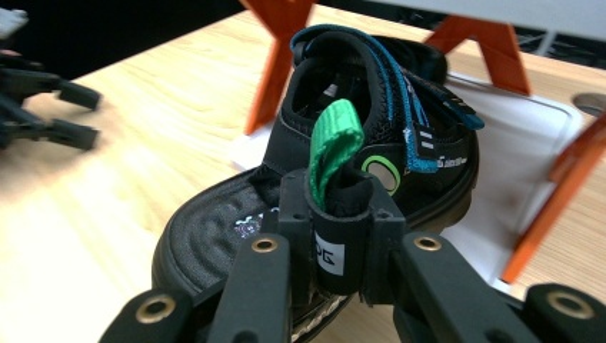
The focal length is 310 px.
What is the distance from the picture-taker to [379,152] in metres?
0.093

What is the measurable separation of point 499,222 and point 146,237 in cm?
26.0

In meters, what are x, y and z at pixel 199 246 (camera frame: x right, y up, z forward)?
(-0.032, -0.023, 0.096)

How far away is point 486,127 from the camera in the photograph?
0.292 m

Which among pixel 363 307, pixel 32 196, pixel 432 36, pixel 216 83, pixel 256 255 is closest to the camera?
pixel 256 255

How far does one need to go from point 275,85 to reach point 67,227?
0.212m

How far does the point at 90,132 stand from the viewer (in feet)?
1.014

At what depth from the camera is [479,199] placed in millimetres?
232

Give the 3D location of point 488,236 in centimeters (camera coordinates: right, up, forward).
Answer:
(12.6, -4.4, 21.0)

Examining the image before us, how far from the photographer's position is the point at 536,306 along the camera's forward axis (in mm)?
52

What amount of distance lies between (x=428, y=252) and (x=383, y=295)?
18 millimetres

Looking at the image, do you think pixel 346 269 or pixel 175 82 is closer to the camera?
pixel 346 269

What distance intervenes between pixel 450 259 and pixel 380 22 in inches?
20.35

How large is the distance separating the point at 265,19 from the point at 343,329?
234 mm

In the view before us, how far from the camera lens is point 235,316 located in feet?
0.160

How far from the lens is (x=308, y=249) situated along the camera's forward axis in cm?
7.3

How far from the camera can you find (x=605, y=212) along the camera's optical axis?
0.231 m

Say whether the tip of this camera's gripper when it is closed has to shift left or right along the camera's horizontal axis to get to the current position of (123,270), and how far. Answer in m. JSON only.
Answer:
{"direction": "left", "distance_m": 0.136}

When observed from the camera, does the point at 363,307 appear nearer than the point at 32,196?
Yes

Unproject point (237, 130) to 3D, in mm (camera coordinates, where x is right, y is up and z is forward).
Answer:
(-67, 42, 325)

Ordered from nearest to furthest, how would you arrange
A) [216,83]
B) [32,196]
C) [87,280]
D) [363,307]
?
1. [363,307]
2. [87,280]
3. [32,196]
4. [216,83]

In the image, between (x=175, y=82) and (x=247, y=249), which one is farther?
(x=175, y=82)

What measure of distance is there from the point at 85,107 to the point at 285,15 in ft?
0.912

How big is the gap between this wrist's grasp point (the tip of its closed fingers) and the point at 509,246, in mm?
163

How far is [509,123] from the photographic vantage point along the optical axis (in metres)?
0.295

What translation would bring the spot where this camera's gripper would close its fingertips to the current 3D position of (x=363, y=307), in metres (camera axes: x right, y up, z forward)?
(0.029, -0.078, 0.079)

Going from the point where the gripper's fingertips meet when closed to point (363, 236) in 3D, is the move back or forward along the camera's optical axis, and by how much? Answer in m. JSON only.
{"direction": "back", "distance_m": 0.039}
